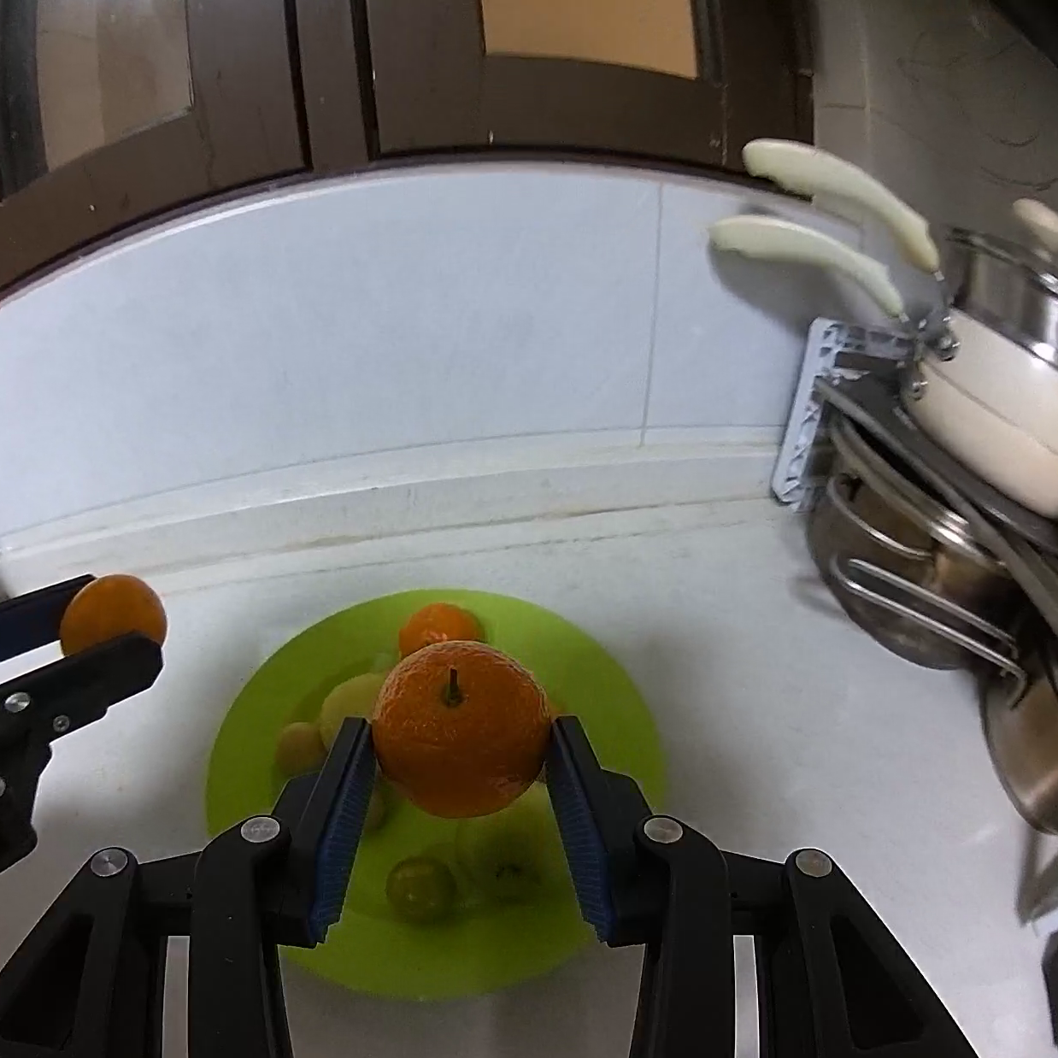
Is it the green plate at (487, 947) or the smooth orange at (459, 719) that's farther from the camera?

the green plate

